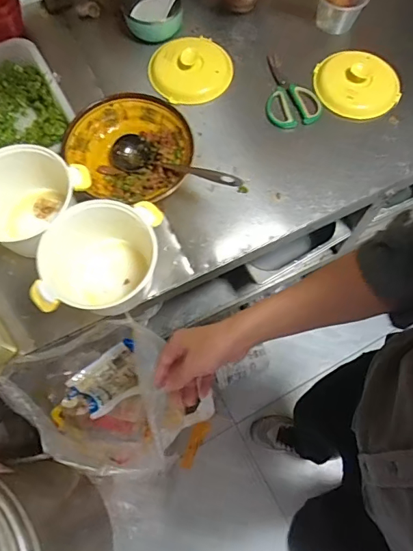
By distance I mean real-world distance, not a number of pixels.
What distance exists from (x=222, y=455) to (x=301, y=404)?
0.460 metres

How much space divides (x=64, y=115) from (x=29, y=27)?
0.373 metres

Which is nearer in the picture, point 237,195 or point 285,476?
point 237,195

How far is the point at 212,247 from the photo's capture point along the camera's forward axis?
0.799m

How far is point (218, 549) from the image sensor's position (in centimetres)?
129.7

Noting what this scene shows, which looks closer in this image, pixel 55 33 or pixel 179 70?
pixel 179 70

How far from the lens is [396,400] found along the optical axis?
1.583 feet

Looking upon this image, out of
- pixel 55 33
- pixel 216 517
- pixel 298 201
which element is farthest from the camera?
pixel 216 517

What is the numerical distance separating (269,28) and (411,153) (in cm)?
43.4

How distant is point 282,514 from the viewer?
4.330 feet

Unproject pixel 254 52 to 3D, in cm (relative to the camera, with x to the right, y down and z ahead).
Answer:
(10.6, -49.8, 97.0)

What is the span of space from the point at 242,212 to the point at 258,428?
79.7 centimetres

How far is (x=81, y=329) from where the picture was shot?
741mm

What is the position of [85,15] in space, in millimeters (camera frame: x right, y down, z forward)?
(-274, -588, 988)

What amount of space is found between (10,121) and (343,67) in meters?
0.687

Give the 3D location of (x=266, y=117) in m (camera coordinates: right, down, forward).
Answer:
(0.122, -0.321, 0.886)

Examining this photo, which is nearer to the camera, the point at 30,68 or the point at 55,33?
the point at 30,68

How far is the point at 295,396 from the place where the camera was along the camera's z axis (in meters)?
1.408

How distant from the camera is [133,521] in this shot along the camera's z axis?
1.232m

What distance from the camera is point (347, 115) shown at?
886 millimetres

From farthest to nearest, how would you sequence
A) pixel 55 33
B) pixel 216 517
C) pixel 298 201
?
pixel 216 517
pixel 55 33
pixel 298 201

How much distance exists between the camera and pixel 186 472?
132.7cm

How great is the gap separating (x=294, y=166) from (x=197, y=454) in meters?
0.924
